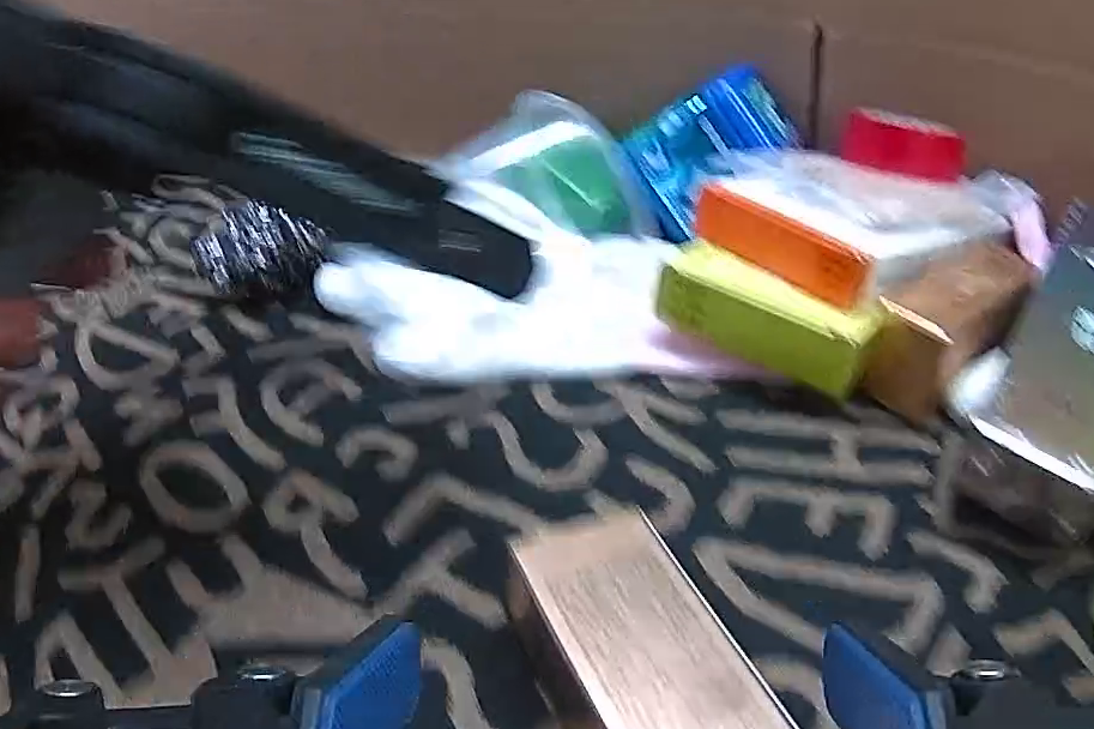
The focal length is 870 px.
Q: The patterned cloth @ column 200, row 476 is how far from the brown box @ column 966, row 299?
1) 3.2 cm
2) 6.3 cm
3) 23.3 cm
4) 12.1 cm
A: 3)
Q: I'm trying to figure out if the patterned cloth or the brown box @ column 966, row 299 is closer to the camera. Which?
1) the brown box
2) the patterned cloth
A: 2)
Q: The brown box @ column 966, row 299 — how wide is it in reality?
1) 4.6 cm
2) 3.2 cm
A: 2)
